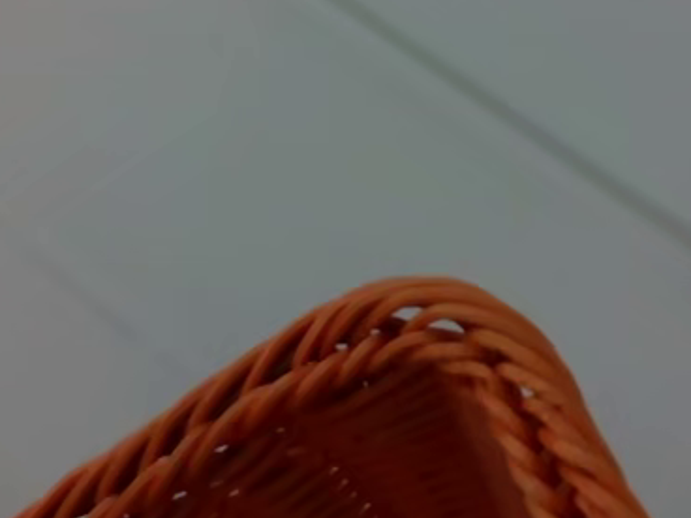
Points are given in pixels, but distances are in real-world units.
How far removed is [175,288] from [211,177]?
0.047 meters

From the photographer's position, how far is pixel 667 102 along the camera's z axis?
423mm

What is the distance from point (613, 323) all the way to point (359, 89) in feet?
0.450

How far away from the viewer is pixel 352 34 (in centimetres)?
46.1

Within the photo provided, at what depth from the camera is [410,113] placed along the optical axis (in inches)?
17.70

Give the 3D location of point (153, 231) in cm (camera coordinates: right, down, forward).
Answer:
(-7.9, -1.1, 47.2)

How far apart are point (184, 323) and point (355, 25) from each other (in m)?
0.139

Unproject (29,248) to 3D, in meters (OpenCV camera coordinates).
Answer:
(-0.132, -0.005, 0.486)

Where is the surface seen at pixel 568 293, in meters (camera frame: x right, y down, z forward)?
(0.083, 0.013, 0.424)

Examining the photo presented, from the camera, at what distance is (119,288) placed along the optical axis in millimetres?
472

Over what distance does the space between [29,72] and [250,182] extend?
0.380 feet

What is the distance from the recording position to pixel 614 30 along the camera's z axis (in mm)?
432

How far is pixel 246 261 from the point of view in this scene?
18.06 inches

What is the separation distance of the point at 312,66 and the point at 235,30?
0.126 feet

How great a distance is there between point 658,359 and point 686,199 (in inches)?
2.37

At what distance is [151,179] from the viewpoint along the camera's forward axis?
18.72 inches

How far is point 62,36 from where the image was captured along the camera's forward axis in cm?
49.8

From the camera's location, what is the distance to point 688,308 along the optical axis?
41.2 centimetres
